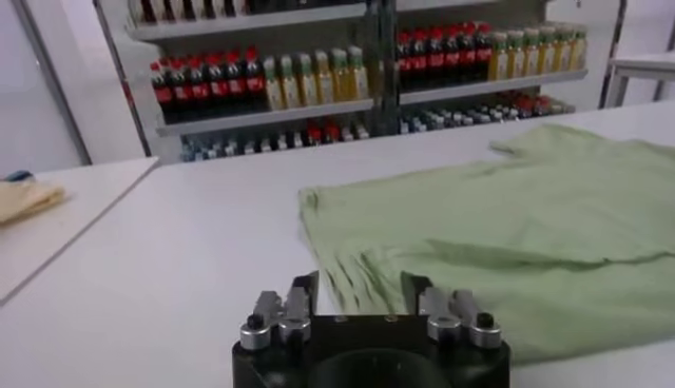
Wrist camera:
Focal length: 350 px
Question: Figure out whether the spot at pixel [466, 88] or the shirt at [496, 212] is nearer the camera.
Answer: The shirt at [496, 212], by the look of it.

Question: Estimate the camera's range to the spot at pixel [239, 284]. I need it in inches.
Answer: It's 13.0 inches away.

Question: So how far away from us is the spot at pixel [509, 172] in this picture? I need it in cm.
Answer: 49.7 centimetres or so.

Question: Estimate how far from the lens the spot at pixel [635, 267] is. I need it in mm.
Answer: Somewhere near 299 millimetres.

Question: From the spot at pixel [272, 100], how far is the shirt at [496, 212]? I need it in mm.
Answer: I'd say 1187 millimetres.

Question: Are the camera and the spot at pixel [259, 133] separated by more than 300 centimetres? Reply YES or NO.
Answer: NO

